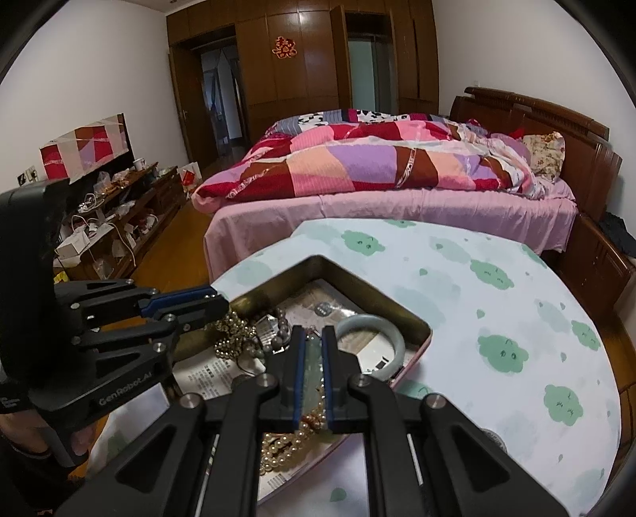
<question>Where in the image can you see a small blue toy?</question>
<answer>Small blue toy not visible.</answer>
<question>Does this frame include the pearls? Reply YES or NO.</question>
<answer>YES.</answer>
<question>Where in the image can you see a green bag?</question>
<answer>Not in frame.</answer>
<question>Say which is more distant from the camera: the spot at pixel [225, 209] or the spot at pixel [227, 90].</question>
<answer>The spot at pixel [227, 90].</answer>
